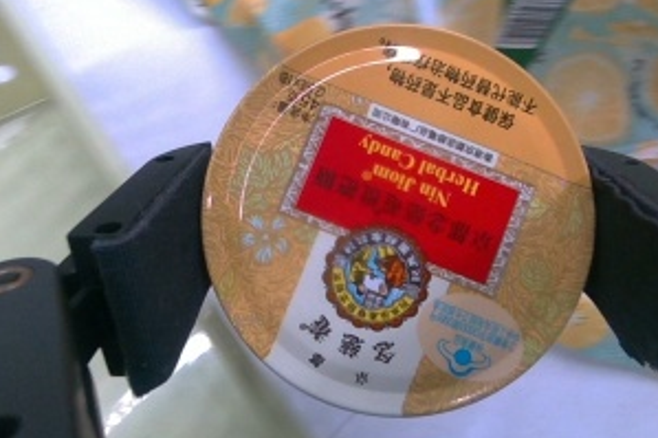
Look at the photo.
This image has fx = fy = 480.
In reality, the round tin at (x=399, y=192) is 6 centimeters wide.
